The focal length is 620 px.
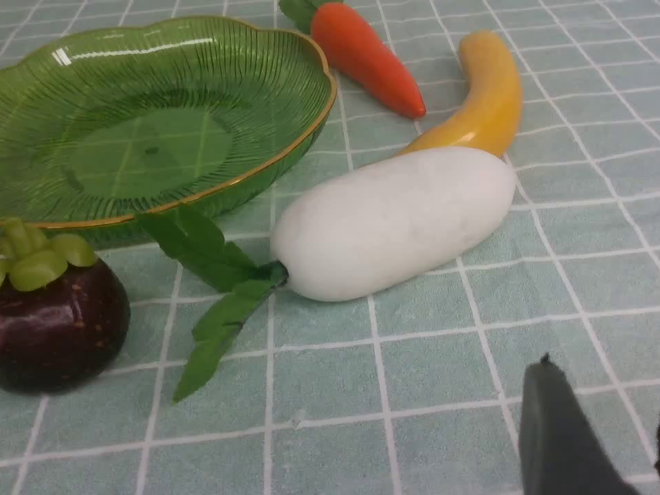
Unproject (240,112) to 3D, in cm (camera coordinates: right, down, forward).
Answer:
(-6.1, -9.3, 43.8)

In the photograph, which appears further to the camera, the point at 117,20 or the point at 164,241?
the point at 117,20

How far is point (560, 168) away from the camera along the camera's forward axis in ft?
1.162

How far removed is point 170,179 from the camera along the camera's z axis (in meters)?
0.389

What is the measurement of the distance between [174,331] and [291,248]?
0.235 ft

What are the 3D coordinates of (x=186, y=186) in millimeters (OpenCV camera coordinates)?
(-85, -36, 379)

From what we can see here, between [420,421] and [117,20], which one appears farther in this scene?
[117,20]

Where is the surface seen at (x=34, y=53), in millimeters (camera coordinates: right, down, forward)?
(-206, -135, 456)

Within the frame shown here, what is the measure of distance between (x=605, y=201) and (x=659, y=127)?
0.087 meters

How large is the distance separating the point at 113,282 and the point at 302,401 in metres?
0.096

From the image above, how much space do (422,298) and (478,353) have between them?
0.132ft

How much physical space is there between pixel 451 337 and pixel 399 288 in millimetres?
38

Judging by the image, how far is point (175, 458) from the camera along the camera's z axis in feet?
0.799

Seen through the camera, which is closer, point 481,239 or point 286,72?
point 481,239

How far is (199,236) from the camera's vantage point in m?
0.267

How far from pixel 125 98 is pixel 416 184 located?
27.7 cm

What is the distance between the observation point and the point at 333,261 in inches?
10.49

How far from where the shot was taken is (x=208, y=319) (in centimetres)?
25.2

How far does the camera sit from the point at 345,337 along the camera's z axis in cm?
27.9

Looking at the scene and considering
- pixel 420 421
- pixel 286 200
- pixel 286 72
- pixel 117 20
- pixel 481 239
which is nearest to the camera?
pixel 420 421

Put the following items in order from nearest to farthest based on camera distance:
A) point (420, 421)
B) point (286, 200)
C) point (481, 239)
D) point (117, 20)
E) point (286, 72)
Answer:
point (420, 421), point (481, 239), point (286, 200), point (286, 72), point (117, 20)

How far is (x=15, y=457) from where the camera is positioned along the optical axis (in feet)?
0.830

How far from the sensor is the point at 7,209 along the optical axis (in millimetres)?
367
